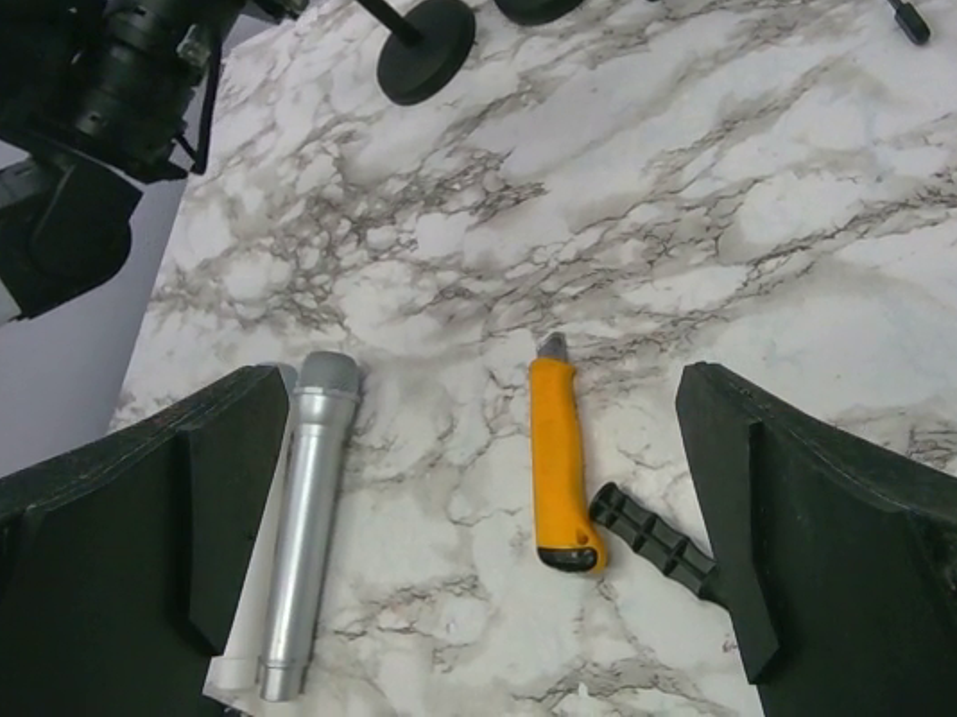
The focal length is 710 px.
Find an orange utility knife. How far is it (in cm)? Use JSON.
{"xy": [569, 545], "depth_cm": 36.9}
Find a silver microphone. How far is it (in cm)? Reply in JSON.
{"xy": [327, 395], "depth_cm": 50.5}
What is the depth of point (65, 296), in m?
0.350
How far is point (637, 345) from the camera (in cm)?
41.4
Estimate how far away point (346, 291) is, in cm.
59.7
